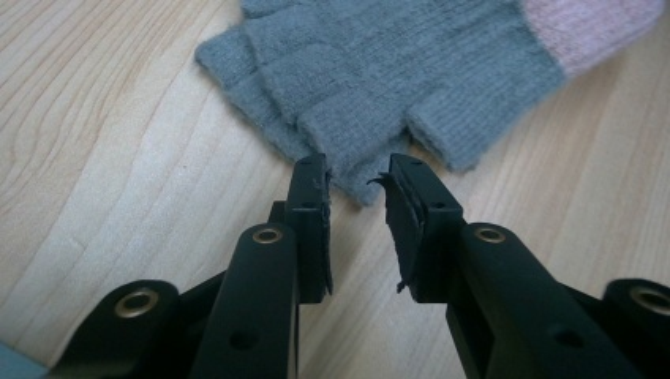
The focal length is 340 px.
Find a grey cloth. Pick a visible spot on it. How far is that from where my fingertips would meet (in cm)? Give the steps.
Where the fingertips would meet: pixel (350, 174), depth: about 10.8 cm
Grey cloth: pixel (343, 73), depth: about 13.0 cm
Ahead = object depth - fingertip depth = 13.0 - 10.8 = 2.2 cm
Right of the fingertips: about -0.1 cm
Down from the fingertips: about -4.0 cm
Total distance = sqrt(ahead^2 + right^2 + down^2) = sqrt(2.2^2 + (-0.1)^2 + (-4.0)^2) = 4.6 cm
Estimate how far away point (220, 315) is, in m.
0.06
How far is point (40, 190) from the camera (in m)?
0.12
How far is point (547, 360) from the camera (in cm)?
4.7
